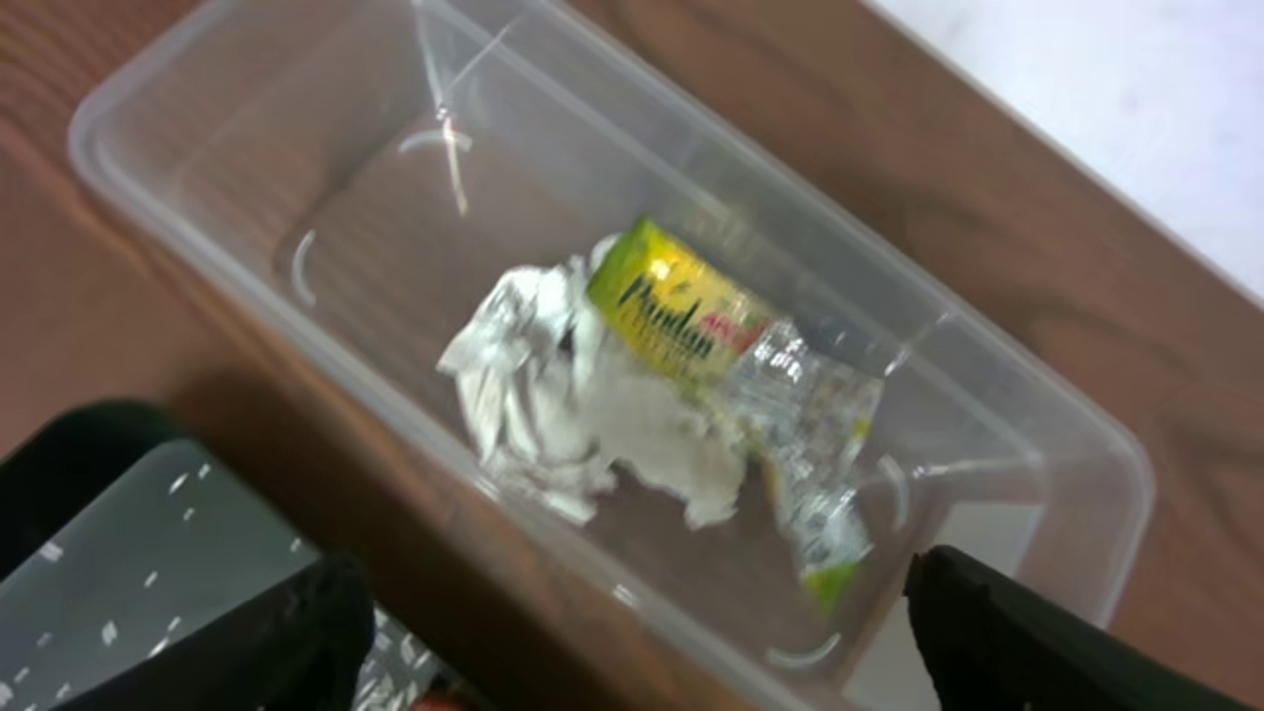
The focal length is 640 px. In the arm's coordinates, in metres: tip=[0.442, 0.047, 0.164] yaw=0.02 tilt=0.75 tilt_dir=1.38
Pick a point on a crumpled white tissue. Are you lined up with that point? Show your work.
Crumpled white tissue: at (544, 405)
Spot straight below the gripper: (553, 552)
Error right in the picture ≈ -0.007 m
Error up in the picture ≈ 0.055 m
Picture right, in the arm's axes = (cos(yaw), sin(yaw)) = (cos(0.02), sin(0.02)) = (1.000, 0.020)
Picture up, in the arm's axes = (-sin(yaw), cos(yaw)) = (-0.020, 1.000)
Move = error right * picture right + error up * picture up = -0.007 * (1.000, 0.020) + 0.055 * (-0.020, 1.000) = (-0.008, 0.055) m
Goal = tip + move = (0.442, 0.047) + (-0.008, 0.055) = (0.434, 0.102) m
Length of the move = sqrt((-0.008)^2 + 0.055^2) = 0.056 m
Lined up (within 0.02 m)? 0.056 >= 0.02, so no
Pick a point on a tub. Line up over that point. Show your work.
Tub: at (176, 99)
Spot straight below the gripper: (553, 552)
Error right in the picture ≈ -0.122 m
Error up in the picture ≈ 0.130 m
Picture right, in the arm's axes = (cos(yaw), sin(yaw)) = (cos(0.02), sin(0.02)) = (1.000, 0.020)
Picture up, in the arm's axes = (-sin(yaw), cos(yaw)) = (-0.020, 1.000)
Move = error right * picture right + error up * picture up = -0.122 * (1.000, 0.020) + 0.130 * (-0.020, 1.000) = (-0.125, 0.128) m
Goal = tip + move = (0.442, 0.047) + (-0.125, 0.128) = (0.317, 0.175) m
Length of the move = sqrt((-0.125)^2 + 0.128^2) = 0.179 m
Lined up to begin with (within 0.02 m)? 0.179 >= 0.02, so no
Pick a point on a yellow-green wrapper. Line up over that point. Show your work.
Yellow-green wrapper: at (723, 344)
Spot straight below the gripper: (553, 552)
Error right in the picture ≈ 0.060 m
Error up in the picture ≈ 0.078 m
Picture right, in the arm's axes = (cos(yaw), sin(yaw)) = (cos(0.02), sin(0.02)) = (1.000, 0.020)
Picture up, in the arm's axes = (-sin(yaw), cos(yaw)) = (-0.020, 1.000)
Move = error right * picture right + error up * picture up = 0.060 * (1.000, 0.020) + 0.078 * (-0.020, 1.000) = (0.058, 0.079) m
Goal = tip + move = (0.442, 0.047) + (0.058, 0.079) = (0.500, 0.126) m
Length of the move = sqrt(0.058^2 + 0.079^2) = 0.098 m
Lined up to begin with (within 0.02 m)? 0.098 >= 0.02, so no
